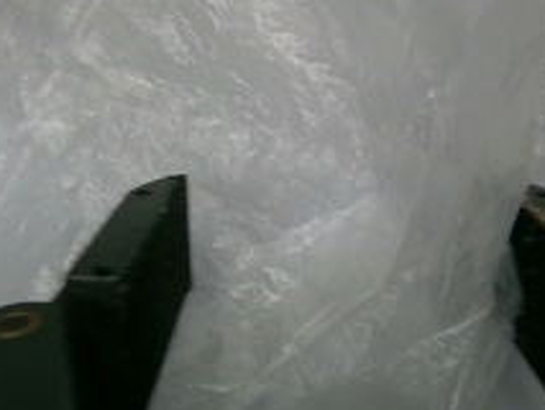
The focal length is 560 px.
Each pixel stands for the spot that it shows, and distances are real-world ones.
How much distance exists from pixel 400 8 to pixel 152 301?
13.0cm

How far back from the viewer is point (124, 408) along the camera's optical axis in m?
0.08

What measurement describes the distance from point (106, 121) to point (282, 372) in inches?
3.93

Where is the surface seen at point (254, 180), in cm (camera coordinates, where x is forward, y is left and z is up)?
(16.5, 0.5, 0.7)

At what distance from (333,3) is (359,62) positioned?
0.02 metres

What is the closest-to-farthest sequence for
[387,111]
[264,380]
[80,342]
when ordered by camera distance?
[80,342] → [264,380] → [387,111]

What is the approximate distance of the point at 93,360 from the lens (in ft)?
0.25

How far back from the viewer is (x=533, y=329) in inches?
3.55

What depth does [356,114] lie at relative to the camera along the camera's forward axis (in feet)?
0.55

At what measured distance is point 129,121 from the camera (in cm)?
17.7

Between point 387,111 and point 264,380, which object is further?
point 387,111

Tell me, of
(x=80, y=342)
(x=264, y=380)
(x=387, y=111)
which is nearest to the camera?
(x=80, y=342)

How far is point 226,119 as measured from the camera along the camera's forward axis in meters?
0.17

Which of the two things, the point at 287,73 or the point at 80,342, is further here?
the point at 287,73

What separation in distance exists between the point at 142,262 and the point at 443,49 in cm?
12.4

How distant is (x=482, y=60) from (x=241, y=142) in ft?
0.25

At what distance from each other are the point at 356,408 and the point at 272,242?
53 mm

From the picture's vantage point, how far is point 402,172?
0.16 metres

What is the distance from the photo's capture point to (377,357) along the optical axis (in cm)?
12.0

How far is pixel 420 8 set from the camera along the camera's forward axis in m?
0.17

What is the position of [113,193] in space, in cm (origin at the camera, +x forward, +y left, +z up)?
(16.7, 4.7, 0.4)

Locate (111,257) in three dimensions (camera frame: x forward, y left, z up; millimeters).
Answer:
(80, 23, -7)

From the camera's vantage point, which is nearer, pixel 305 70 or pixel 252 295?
pixel 252 295
